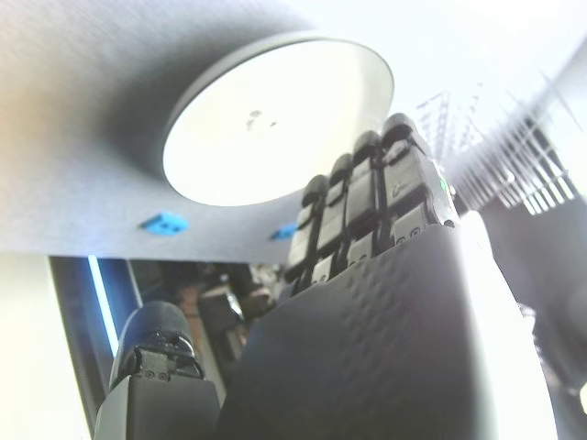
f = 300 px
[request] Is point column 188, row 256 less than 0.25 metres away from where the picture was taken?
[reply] No
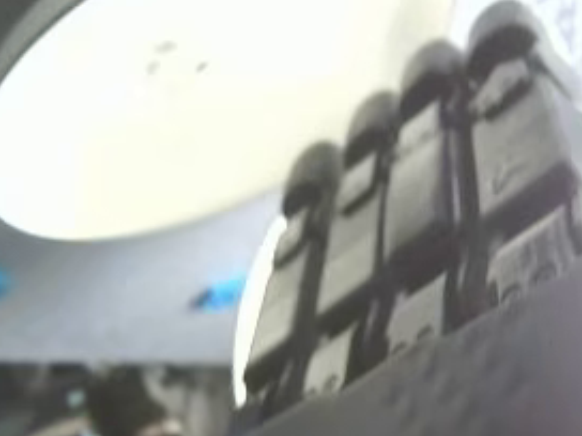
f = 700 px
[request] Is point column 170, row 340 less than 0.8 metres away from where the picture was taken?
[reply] Yes
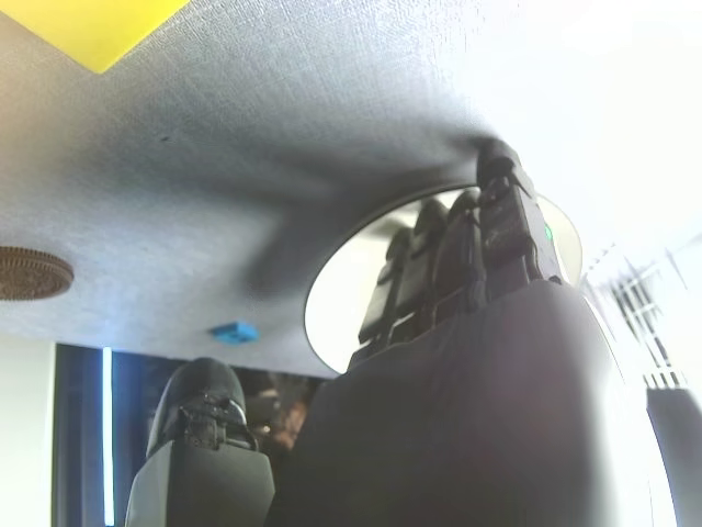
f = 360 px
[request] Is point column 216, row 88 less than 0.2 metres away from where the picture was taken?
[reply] Yes
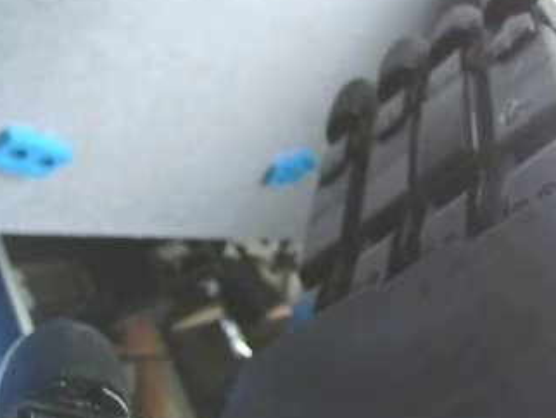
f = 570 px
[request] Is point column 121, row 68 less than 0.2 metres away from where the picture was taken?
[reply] No
